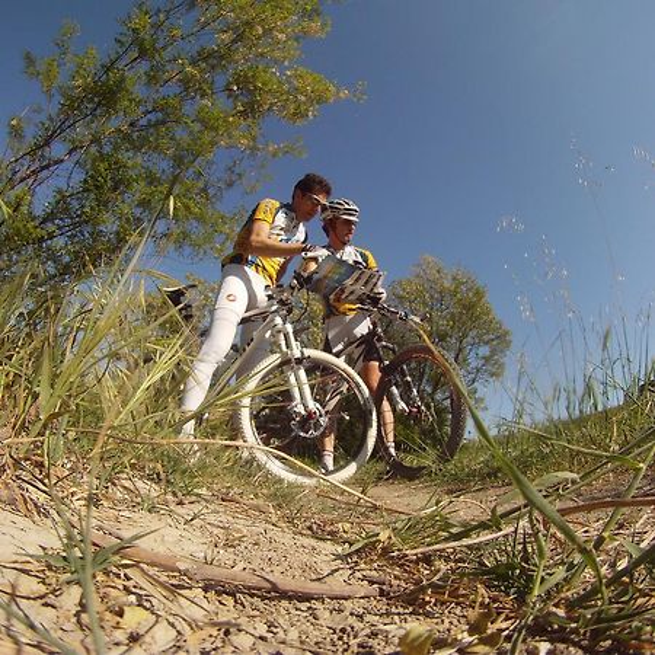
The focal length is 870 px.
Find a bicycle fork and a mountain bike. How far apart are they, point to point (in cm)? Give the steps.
Bicycle fork: pixel (296, 373), depth ~ 445.4 cm
Mountain bike: pixel (293, 396), depth ~ 453.1 cm
Gap in the image plane ~ 12.7 cm
Depth gap = 453.1 - 445.4 = 7.7 cm
Distance = sqrt(gap in the image plane**2 + depth gap**2) = sqrt(12.7**2 + 7.7**2) = 14.9 cm
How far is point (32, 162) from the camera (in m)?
6.71
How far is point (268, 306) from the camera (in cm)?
458.8
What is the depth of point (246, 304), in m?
4.54
